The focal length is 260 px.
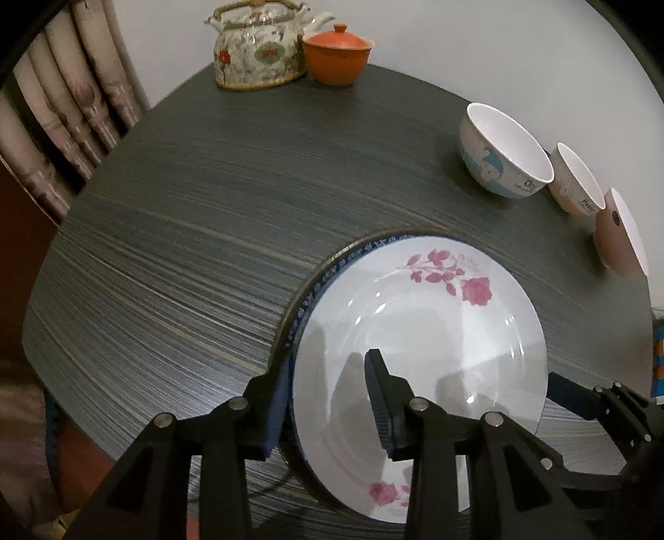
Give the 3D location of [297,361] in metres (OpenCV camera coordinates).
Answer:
(-0.014, 0.032, 0.109)

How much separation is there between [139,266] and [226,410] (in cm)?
14.9

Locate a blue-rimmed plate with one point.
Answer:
[332, 270]

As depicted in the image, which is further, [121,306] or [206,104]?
[206,104]

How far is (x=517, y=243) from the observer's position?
193 millimetres

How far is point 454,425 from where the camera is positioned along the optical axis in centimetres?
6.6

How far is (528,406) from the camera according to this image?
11.5 centimetres

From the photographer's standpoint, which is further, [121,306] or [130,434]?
[121,306]

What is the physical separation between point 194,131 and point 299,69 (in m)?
0.153

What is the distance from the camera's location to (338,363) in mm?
123

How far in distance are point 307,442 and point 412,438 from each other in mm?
57

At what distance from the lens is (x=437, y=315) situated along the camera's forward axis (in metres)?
0.141

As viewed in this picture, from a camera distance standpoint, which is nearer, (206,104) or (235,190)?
(235,190)

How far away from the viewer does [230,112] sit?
0.707 feet

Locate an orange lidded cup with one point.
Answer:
(336, 54)

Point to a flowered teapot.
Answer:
(257, 50)

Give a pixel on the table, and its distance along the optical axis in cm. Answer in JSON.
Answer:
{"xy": [186, 249], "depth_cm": 16.3}

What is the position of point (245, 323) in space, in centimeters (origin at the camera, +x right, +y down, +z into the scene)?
(-5.1, 2.2, 15.1)

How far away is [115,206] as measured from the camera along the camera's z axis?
16.9 centimetres

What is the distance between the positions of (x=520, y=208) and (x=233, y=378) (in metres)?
0.303

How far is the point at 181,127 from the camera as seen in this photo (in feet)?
0.673
